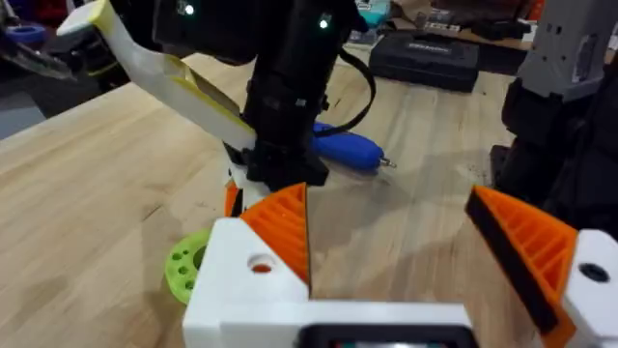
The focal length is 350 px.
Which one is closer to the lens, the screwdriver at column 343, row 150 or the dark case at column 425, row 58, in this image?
The screwdriver
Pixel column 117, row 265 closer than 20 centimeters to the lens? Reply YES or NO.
NO
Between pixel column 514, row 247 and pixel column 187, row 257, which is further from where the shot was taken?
Pixel column 187, row 257
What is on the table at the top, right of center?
A black case
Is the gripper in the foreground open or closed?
It is open.
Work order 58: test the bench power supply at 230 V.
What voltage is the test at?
The test is at 230 V.
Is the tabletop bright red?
No, the tabletop is light wood.
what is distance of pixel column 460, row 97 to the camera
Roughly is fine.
74 centimeters
